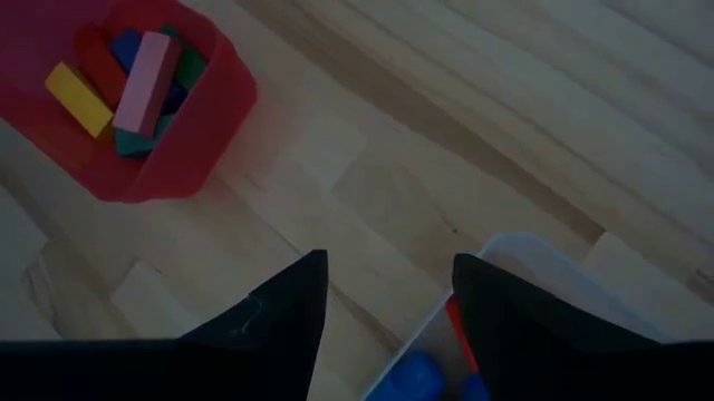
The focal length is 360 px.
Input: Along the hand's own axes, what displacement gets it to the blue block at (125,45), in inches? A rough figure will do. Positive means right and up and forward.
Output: -8, 3, 8
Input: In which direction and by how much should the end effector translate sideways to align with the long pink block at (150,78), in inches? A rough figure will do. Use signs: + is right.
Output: -6
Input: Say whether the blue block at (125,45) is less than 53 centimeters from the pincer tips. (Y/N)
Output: Y
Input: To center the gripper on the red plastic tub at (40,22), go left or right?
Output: left
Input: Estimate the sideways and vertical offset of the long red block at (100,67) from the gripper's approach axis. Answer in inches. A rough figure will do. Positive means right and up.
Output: -9, 2
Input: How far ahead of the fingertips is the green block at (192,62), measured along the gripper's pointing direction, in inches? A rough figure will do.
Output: 8
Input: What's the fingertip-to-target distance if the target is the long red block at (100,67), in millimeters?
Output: 309
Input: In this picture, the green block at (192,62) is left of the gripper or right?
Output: left
